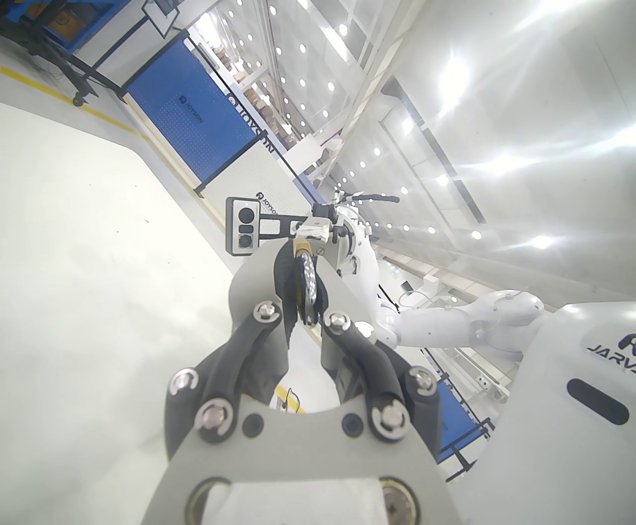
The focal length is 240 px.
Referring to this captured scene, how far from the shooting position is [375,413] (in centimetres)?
6.1

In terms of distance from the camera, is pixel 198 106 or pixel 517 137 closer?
pixel 198 106

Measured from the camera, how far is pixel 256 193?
9.932ft

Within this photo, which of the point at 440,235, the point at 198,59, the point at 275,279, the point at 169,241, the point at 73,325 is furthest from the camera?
the point at 440,235

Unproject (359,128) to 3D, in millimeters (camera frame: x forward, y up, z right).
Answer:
(6489, 3700, 1422)

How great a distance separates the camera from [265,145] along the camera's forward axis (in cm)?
296.0

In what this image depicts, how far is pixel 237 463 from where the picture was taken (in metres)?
0.053

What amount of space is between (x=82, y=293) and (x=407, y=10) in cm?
519.5

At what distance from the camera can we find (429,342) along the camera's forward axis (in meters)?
0.538

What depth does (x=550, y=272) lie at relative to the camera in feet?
13.752

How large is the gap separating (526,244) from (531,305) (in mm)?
5429

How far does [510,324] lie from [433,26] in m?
5.082

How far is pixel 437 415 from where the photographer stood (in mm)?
62

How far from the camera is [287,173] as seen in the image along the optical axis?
300.6 cm

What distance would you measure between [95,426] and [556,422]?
20.01 inches

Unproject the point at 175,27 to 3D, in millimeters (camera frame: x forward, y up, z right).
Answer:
(2655, 2857, -1633)

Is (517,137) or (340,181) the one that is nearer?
(517,137)

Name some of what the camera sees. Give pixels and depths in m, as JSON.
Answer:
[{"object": "silver shackle", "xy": [306, 284], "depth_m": 0.110}]
